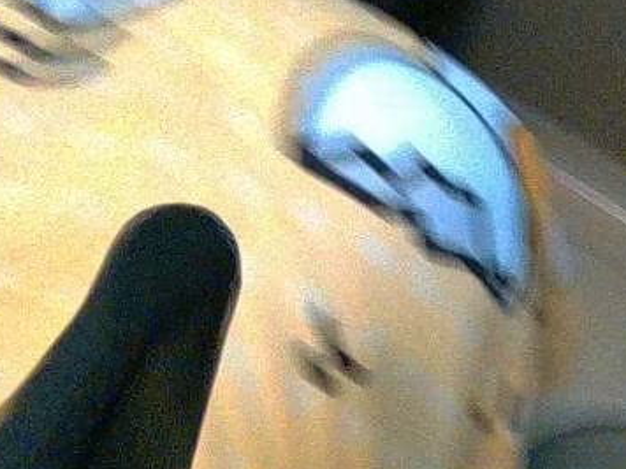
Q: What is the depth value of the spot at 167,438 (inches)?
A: 3.2 inches
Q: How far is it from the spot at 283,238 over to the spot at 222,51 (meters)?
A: 0.079 meters
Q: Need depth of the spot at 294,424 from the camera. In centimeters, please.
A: 19.2 centimeters
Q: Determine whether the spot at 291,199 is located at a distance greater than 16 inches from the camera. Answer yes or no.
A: no
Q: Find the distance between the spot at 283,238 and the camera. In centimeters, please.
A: 21.6 centimeters
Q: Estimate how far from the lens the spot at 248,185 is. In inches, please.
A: 8.8 inches
